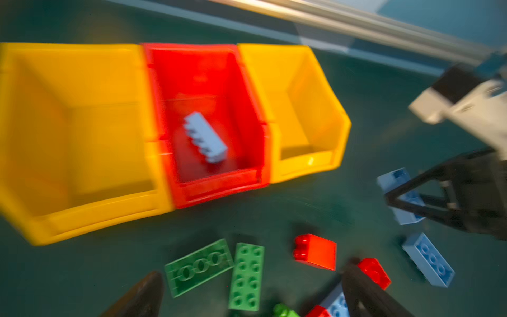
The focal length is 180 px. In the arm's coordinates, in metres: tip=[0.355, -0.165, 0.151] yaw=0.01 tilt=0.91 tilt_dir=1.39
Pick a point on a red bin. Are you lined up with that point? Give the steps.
Red bin: pixel (198, 75)
Going straight down, the gripper lands at: (223, 262)
Offset right in the image ≈ -0.053 m
Offset up in the image ≈ 0.224 m
Image right, in the arm's axes = (cos(yaw), sin(yaw)) = (cos(0.01), sin(0.01)) = (1.000, 0.010)
Image up, in the arm's axes = (-sin(yaw), cos(yaw)) = (-0.010, 1.000)
Move = offset right * image right + offset up * image up = -0.053 * (1.000, 0.010) + 0.224 * (-0.010, 1.000) = (-0.055, 0.223) m
New position = tip + move = (0.355, -0.165) + (-0.055, 0.223) = (0.300, 0.058) m
Distance to move = sqrt((-0.055)^2 + 0.223^2) = 0.230 m
Lined up (within 0.02 m)? 0.230 >= 0.02, so no
